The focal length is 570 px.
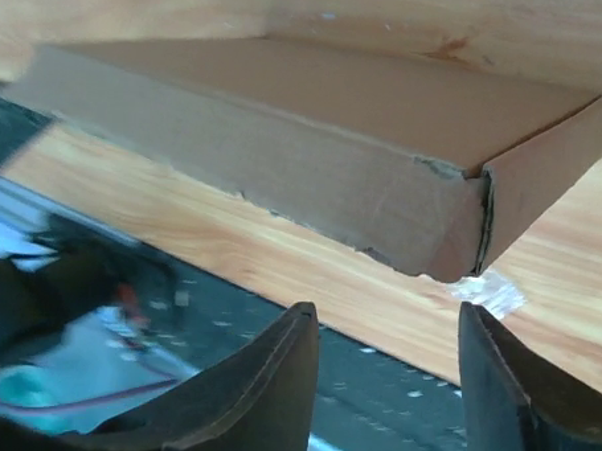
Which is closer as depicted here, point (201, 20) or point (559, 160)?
point (559, 160)

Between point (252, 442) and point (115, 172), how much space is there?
1.553 feet

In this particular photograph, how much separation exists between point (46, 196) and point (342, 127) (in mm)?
542

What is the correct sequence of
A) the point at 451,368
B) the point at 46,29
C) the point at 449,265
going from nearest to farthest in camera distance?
the point at 449,265 → the point at 451,368 → the point at 46,29

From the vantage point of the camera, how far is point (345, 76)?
230mm

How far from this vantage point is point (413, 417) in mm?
385

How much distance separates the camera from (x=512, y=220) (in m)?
0.16

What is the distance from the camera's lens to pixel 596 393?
3.09 inches

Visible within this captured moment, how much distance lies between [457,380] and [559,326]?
0.09 metres

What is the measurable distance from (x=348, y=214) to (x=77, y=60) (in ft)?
0.46

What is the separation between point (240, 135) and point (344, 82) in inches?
2.52

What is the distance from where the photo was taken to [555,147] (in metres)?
0.17

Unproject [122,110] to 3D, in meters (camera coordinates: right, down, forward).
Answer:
(-0.059, -0.039, 0.204)

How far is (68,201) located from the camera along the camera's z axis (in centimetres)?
60.2

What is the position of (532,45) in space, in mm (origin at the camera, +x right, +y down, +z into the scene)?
(102, -80, 241)

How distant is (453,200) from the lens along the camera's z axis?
0.429 feet

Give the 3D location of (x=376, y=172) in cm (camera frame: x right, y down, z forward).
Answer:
(2.0, -1.3, 14.4)

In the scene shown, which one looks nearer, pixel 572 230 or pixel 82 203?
pixel 572 230

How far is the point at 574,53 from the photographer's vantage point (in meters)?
0.23

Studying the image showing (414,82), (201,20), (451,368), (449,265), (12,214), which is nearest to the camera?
(449,265)

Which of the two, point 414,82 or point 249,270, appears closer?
point 414,82

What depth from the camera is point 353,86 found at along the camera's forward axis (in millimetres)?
212

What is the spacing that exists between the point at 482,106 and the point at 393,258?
8.6cm
